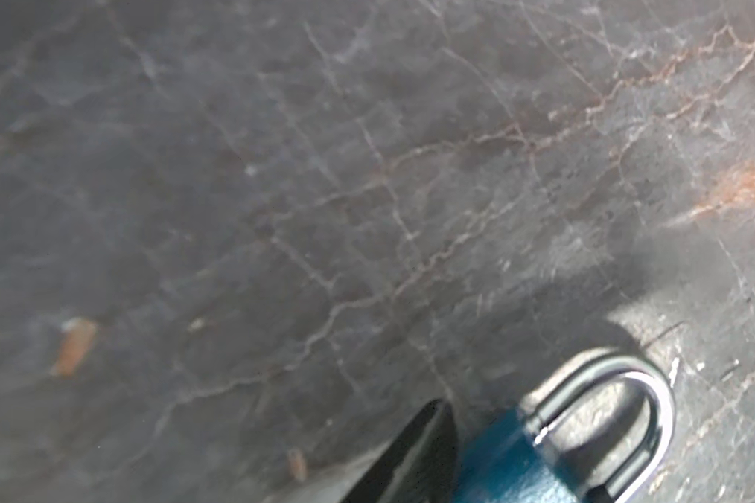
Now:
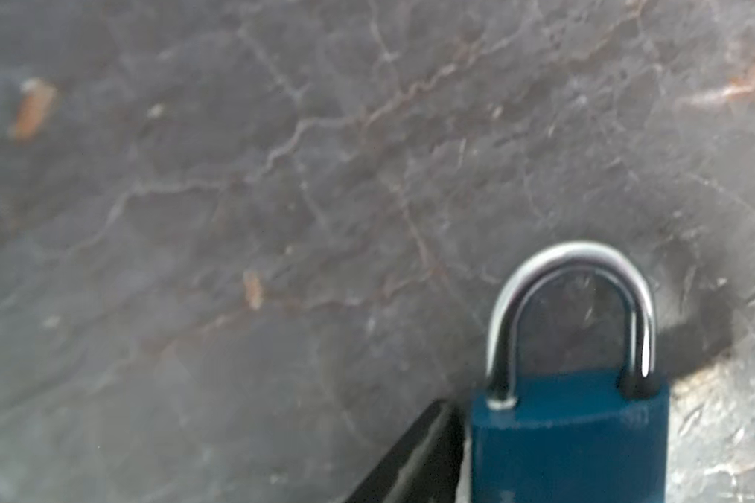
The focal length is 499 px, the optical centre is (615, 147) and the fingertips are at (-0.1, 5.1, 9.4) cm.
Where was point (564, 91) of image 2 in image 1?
[563, 236]
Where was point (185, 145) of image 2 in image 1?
[226, 349]
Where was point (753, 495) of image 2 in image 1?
out of view
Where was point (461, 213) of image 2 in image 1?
[481, 357]
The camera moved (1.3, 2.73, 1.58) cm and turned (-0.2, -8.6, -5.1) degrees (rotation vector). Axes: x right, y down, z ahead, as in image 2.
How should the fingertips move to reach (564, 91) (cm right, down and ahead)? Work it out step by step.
Match in image 1: (563, 236)
Lens distortion: small
Corrected for the turn = (563, 236) rotated by (0.2, 8.6, 5.1) degrees = (630, 232)
Disparity in y = 232 - 91 = 141 px
Pixels from centre = 232 - 147 = 85 px
Depth = (focal length * move down - pixels from centre * move ahead) / disparity = (499 * 2.73 - 85 * 1.58) / 141 = (1362.27 - 134.3) / 141 = 1227.97 / 141 = 8.7 cm
Right of the camera = (x - centre x) * depth / focal length = (564 - 615) * 8.7 / 499 = -0.9 cm
Down from the camera = (y - centre y) * depth / focal length = (91 - 147) * 8.7 / 499 = -1.0 cm
Offset = (right, down, depth) - fingertips = (-0.9, -1.0, 8.7) - (-0.1, 5.1, 9.4) = (-0.8, -6.1, -0.7) cm
Is that point where the fingertips would close? no
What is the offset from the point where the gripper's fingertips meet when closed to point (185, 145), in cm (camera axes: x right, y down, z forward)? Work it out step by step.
Match in image 1: (226, 349)
Lens distortion: small, but non-square pixels can throw off triangulation
Depth ≈ 8.0 cm
Right of the camera = (x - centre x) * depth / focal length = (185 - 615) * 8.0 / 499 = -6.9 cm
Down from the camera = (y - centre y) * depth / focal length = (145 - 147) * 8.0 / 499 = 0.0 cm
Offset = (right, down, depth) - fingertips = (-6.9, 0.0, 8.0) - (-0.1, 5.1, 9.4) = (-6.8, -5.1, -1.4) cm
Is that point where the fingertips would close? no
